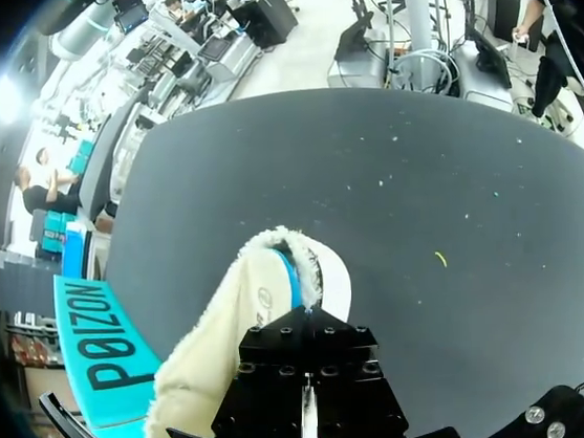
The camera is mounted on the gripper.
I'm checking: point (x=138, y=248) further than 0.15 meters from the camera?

yes

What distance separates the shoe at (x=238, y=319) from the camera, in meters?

0.123 meters

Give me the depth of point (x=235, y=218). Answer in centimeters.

21.8 centimeters

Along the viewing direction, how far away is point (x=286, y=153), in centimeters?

20.8 centimeters

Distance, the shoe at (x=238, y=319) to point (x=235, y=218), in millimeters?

115 millimeters

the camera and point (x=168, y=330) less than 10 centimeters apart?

no

